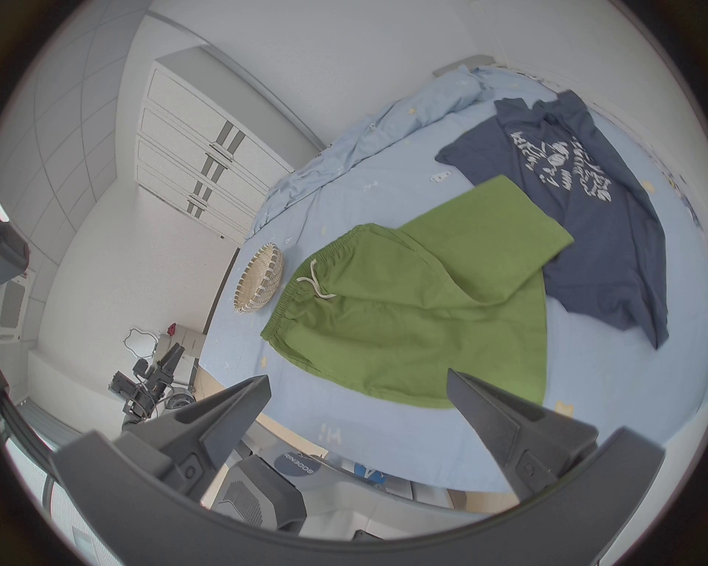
From where the camera stands, is the point at [326, 227] or the point at [197, 346] closer? Answer in JSON. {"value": "point at [326, 227]"}
camera to the point at [382, 265] distance pls
I need it in centimeters. Round it. Answer in JSON. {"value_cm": 34}
dist the point at [326, 227] to the point at [346, 388], in centimeters? Round it. Answer in JSON. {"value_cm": 47}
Find the distance between the point at [222, 168] and the camera. I need it in centimeters. Round it. Answer in JSON. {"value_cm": 130}
Can you estimate how far the point at [345, 422] is from the point at [293, 429], in centimeters? Round it. Answer in JSON. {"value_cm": 14}
From where the camera stands, is the point at [293, 429] or the point at [345, 422] closer? Answer in JSON. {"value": "point at [345, 422]"}
depth from camera for the point at [346, 388]
I need it in centimeters. Round it. Answer in JSON. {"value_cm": 30}
